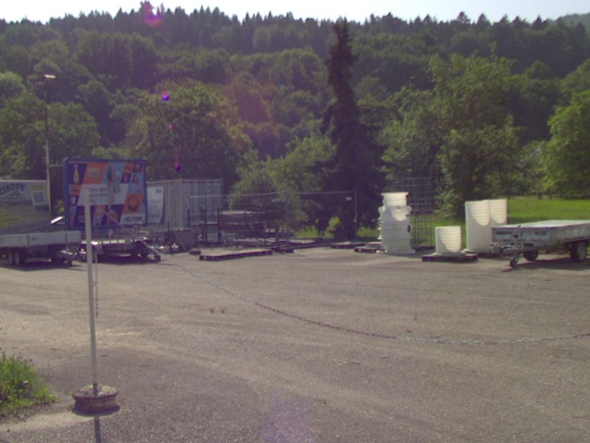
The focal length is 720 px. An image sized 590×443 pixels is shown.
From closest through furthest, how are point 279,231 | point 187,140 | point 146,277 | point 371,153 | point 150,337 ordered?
1. point 150,337
2. point 146,277
3. point 371,153
4. point 279,231
5. point 187,140

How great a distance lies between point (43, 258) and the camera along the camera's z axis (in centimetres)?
2255

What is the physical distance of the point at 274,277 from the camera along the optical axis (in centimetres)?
1758

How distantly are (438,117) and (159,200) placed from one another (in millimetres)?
15299

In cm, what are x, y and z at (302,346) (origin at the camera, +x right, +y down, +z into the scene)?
(7, 144, 863)

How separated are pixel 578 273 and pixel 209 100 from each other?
182 ft

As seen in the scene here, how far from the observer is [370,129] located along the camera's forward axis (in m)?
29.8

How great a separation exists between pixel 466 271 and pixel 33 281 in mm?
10802

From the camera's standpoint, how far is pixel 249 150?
6899cm

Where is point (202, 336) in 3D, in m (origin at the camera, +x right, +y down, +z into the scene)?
(-1.25, 1.50, 9.54)

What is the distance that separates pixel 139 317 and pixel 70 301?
124 inches

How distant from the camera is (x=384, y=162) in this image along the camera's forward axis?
3027 centimetres

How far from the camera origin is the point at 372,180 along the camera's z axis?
2829 centimetres

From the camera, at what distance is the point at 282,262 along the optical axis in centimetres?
2161

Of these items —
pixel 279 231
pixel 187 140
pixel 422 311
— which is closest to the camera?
pixel 422 311

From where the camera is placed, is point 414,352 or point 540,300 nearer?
point 414,352

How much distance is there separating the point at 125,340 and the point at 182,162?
179 feet

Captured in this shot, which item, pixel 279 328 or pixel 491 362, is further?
pixel 279 328

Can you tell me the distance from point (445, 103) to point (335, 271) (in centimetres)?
2557

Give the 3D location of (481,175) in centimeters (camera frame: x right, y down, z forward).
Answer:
(910, -224, 3757)

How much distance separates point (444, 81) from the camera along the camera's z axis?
41883mm

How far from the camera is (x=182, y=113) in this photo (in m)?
65.3

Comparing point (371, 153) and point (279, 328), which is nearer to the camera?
point (279, 328)
